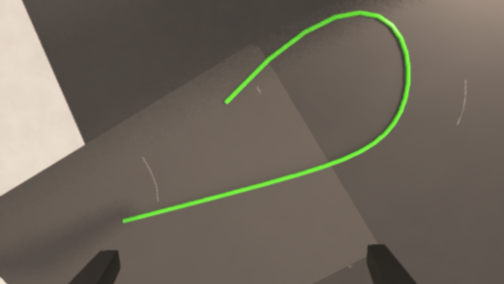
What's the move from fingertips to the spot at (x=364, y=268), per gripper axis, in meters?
0.102 m right, then 0.150 m down, then 0.167 m forward.
